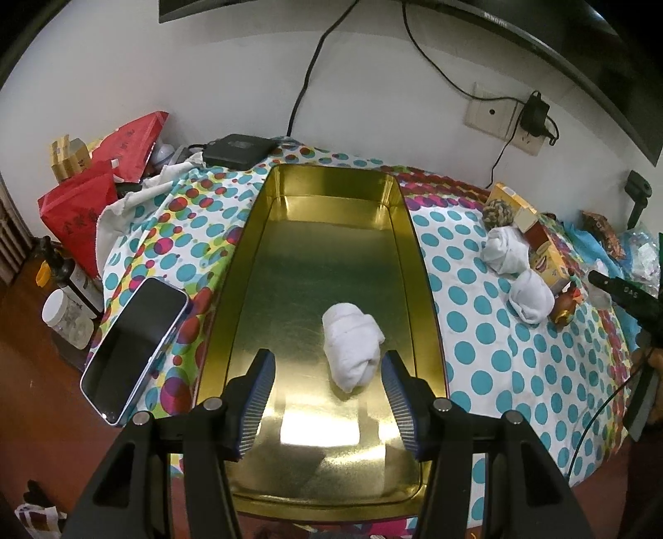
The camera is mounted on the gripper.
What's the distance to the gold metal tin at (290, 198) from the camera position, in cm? 32.2 cm
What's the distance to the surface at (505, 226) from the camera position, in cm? 27.5 cm
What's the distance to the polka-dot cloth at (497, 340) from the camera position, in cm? 22.1 cm
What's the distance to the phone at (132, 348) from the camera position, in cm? 18.1 cm
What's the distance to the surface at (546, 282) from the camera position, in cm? 24.7 cm
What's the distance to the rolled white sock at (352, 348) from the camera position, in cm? 16.0 cm
